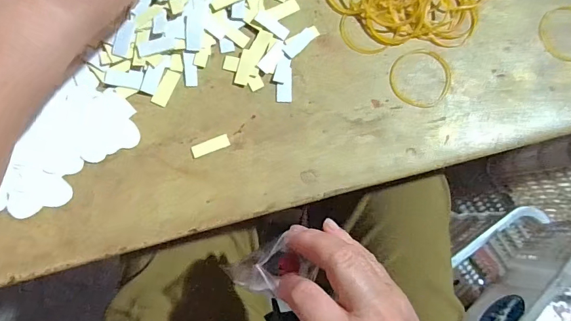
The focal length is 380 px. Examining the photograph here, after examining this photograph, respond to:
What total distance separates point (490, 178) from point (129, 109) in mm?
1007

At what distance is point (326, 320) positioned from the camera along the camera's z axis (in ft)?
0.74

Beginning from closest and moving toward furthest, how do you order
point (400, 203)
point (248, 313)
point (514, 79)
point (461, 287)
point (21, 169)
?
point (21, 169)
point (514, 79)
point (400, 203)
point (248, 313)
point (461, 287)

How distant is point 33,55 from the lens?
0.671 feet

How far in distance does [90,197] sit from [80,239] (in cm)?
3.1

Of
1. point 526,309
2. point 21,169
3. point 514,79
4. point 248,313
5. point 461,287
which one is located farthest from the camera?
point 461,287

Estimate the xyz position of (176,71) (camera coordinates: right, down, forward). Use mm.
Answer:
(-85, -69, 299)

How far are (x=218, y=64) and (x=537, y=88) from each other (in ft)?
0.85

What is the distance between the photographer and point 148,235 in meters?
0.28

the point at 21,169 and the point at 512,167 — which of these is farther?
the point at 512,167

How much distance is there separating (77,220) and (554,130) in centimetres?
37.5

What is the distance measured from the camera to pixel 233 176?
0.954ft

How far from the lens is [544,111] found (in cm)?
30.5

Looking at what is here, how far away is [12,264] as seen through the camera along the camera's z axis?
271 mm

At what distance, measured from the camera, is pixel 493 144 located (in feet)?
1.00

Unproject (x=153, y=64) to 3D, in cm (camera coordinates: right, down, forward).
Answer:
(-10.1, -7.3, 29.3)

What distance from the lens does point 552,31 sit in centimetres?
31.8

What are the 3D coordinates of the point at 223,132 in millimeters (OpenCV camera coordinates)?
(-48, -21, 296)

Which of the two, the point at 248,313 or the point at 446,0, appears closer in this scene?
the point at 446,0

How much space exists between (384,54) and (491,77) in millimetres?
90

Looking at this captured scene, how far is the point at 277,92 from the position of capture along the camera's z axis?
0.990ft

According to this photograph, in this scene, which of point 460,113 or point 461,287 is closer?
point 460,113

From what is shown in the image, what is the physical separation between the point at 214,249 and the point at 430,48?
0.912 ft
